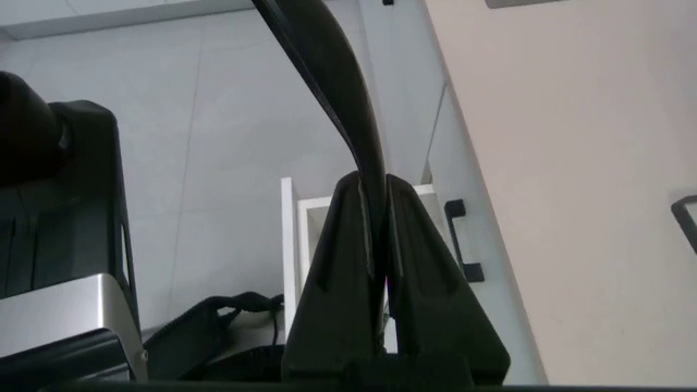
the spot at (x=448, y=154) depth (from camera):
39.8 centimetres
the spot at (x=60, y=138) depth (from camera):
36.1 centimetres
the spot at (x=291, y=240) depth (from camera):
56.6 centimetres
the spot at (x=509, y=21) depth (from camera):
37.0 centimetres
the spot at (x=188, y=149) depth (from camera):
134.0 centimetres
